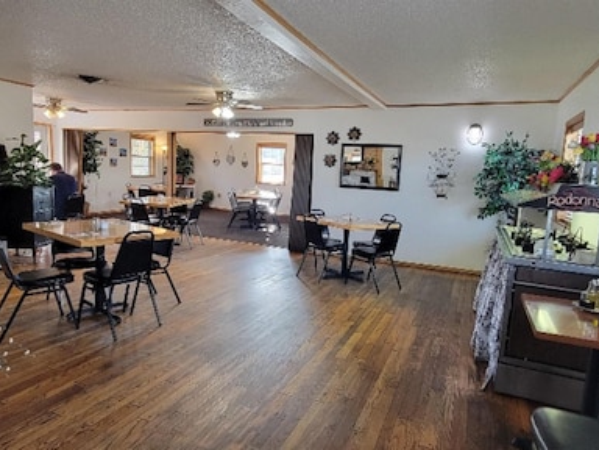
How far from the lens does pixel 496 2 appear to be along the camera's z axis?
245 cm

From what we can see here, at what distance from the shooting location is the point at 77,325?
11.8ft

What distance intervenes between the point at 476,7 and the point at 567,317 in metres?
1.77

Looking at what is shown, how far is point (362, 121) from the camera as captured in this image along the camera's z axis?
655 cm

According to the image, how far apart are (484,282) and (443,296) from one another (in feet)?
3.41

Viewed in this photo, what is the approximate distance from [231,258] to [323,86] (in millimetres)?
2770

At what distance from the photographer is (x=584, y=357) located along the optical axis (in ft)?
8.83

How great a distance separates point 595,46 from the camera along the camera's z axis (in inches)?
125

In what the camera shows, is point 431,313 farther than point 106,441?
Yes

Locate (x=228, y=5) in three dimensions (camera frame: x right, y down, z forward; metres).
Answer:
(-0.40, -1.24, 2.47)

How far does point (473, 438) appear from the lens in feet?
7.69

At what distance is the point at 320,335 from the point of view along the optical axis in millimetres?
3682

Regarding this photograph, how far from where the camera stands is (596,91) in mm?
3622

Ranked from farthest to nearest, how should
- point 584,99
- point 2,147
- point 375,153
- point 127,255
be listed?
point 375,153
point 2,147
point 584,99
point 127,255

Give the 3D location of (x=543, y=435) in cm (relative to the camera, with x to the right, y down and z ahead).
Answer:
(83, 72, 149)

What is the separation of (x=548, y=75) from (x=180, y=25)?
3427mm

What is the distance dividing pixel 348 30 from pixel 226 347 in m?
2.46

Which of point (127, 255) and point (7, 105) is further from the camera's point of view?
point (7, 105)

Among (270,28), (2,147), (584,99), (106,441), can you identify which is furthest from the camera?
(2,147)

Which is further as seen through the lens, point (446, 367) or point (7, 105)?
point (7, 105)

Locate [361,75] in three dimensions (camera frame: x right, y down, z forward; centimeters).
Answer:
(62, -151, 442)

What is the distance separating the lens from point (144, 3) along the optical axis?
2698mm

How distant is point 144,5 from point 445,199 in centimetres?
471
